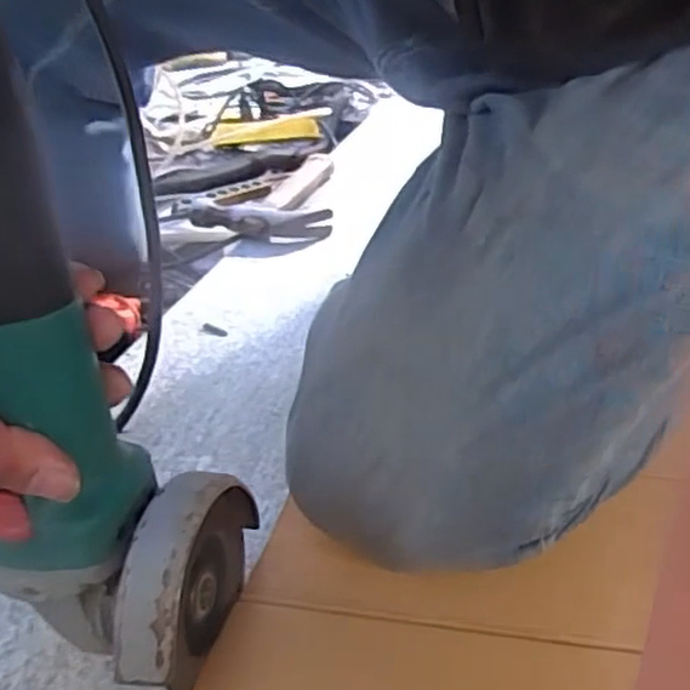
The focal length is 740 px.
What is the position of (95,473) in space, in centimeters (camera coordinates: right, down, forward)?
(-9.9, 5.5, 32.3)

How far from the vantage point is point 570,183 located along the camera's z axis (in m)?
0.32

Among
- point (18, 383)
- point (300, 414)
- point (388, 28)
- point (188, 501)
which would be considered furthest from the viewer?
point (388, 28)

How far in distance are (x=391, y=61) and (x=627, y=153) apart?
0.16 meters

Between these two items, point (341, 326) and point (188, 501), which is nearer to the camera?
point (188, 501)

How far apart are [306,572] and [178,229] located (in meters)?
0.72

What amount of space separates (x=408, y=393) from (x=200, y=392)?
1.046ft

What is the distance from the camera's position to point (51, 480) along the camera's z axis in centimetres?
30.0

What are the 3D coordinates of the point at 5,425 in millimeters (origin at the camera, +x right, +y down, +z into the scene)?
(-119, 31, 293)

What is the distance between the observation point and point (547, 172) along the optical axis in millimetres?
328

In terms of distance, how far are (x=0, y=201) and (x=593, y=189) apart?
0.23 meters

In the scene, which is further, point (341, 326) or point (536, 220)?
point (341, 326)

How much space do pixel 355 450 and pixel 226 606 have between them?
0.12m

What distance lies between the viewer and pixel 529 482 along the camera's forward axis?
0.32m

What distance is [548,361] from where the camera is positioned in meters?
0.31

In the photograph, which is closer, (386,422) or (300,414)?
(386,422)

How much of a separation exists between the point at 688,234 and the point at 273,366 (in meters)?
0.41

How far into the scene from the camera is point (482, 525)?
1.091ft

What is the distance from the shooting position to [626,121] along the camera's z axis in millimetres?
327

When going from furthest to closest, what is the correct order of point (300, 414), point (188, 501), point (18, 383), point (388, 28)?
point (388, 28)
point (300, 414)
point (188, 501)
point (18, 383)

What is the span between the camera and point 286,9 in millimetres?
504

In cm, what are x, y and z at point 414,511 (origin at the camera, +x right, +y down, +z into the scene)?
(3.2, 7.6, 32.7)

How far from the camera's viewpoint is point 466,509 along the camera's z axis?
0.33 m
